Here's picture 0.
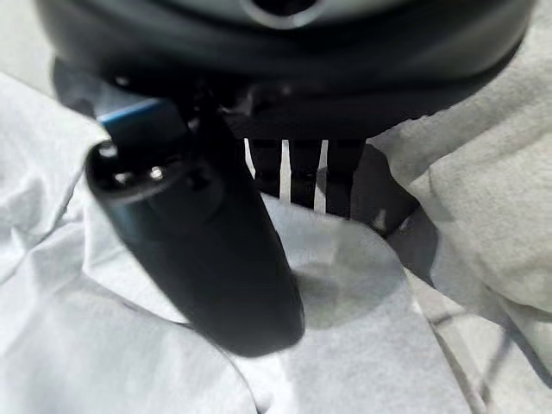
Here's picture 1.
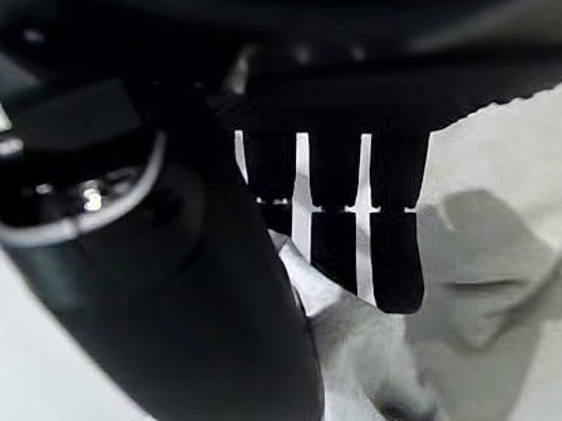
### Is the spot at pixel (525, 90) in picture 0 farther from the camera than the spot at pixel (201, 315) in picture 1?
Yes

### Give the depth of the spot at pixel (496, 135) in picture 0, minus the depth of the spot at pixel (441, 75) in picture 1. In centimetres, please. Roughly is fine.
3 centimeters

